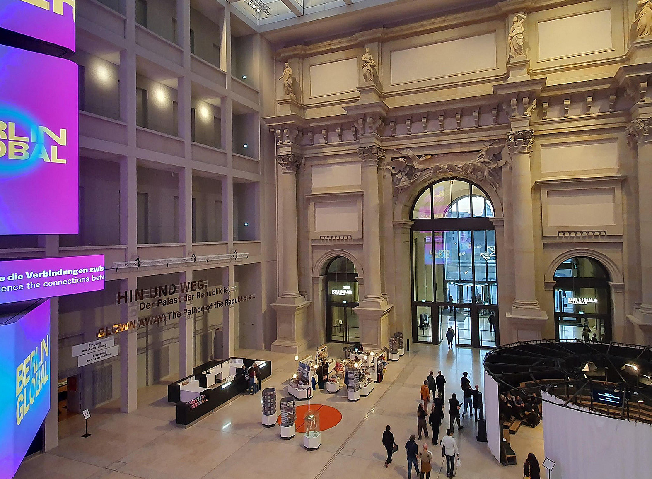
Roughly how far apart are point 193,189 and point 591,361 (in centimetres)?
1668

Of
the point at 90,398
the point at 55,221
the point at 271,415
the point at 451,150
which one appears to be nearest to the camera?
the point at 55,221

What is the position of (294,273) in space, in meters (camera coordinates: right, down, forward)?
(-1.55, 1.68, 20.88)

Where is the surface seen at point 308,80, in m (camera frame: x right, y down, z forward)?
(-0.90, -8.40, 21.73)

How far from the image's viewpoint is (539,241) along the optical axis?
17137mm

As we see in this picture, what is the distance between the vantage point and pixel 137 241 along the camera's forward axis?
16.8 meters

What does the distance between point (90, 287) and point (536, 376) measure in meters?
12.2

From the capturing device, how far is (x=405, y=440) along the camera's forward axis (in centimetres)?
1133

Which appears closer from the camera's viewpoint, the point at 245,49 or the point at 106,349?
the point at 106,349

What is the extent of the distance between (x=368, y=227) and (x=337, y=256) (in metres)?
2.71

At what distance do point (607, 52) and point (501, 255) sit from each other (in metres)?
9.37

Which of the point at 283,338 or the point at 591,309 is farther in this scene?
the point at 283,338

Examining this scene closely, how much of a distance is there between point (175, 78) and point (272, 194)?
7399mm

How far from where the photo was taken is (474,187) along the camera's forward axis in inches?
762

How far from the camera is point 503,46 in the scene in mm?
17829

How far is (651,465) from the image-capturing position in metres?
7.46

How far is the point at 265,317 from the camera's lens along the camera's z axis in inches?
836

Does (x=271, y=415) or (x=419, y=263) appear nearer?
(x=271, y=415)

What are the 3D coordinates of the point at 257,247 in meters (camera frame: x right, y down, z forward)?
(-3.36, 0.37, 20.74)

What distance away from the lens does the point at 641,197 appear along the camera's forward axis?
14.9 metres

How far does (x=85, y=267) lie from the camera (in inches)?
413

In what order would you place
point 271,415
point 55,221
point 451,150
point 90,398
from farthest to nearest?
point 451,150
point 90,398
point 271,415
point 55,221

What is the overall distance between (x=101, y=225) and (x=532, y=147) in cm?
1711
